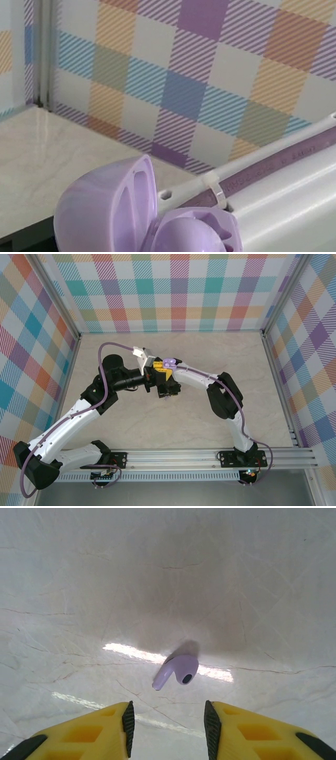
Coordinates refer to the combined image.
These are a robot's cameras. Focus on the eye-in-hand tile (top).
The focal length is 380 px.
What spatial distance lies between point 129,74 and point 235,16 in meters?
0.264

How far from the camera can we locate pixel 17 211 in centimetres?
59.0

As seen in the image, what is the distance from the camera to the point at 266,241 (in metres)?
0.140

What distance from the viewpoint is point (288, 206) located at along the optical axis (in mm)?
144

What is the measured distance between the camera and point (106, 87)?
0.866m

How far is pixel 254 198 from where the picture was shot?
14.7cm

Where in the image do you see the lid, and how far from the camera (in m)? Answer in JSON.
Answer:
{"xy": [103, 225], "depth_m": 0.072}

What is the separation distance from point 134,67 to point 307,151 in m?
0.683

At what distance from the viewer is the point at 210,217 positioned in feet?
0.297

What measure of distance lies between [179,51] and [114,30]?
0.148 metres

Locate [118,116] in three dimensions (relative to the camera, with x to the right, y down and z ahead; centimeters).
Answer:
(-11.2, -2.0, 88.2)

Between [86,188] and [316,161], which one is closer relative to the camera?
[86,188]

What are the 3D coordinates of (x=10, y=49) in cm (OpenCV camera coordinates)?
(-32.3, -15.7, 80.9)

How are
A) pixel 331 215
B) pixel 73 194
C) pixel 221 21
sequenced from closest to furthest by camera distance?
pixel 73 194, pixel 331 215, pixel 221 21

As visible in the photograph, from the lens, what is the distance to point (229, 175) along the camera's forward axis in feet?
0.527

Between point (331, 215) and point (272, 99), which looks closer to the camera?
point (331, 215)

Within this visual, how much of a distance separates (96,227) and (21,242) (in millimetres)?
101

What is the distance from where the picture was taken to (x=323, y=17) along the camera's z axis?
0.625 metres
